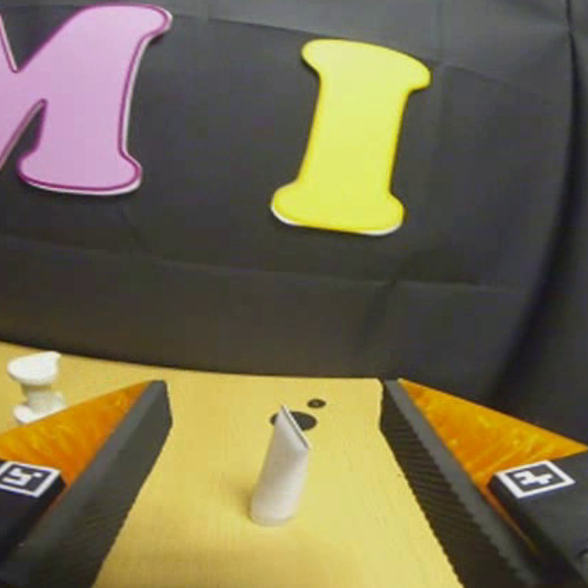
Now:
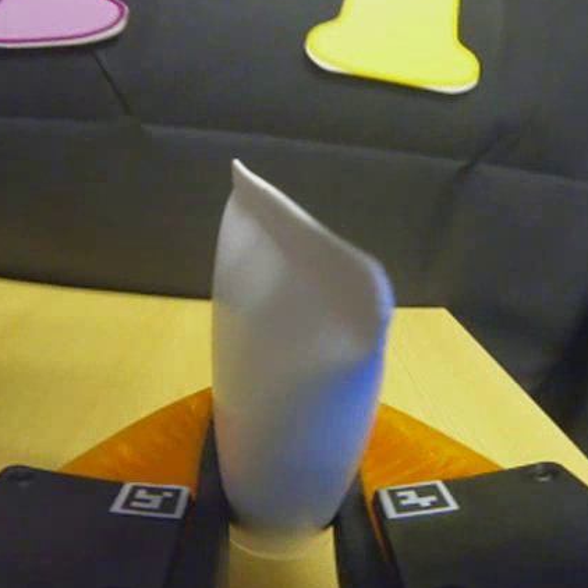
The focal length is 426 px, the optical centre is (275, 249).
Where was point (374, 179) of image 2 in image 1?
[318, 297]
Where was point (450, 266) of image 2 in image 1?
[380, 353]
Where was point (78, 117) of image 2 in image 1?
[105, 247]
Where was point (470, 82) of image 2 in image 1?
[395, 225]
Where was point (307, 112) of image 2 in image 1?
[274, 251]
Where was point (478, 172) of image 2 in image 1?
[401, 287]
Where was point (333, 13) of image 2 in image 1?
[294, 174]
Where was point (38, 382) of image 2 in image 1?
hidden
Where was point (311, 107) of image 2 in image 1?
[277, 248]
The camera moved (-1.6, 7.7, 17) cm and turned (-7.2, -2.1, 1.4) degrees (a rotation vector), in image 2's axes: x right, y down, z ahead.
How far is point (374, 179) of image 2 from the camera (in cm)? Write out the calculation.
In image 1: (318, 297)
Lens distortion: too large to triangulate
Depth ≈ 39.6 cm
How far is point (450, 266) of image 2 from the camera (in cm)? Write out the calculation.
In image 1: (380, 353)
Lens distortion: too large to triangulate
Depth ≈ 44.8 cm
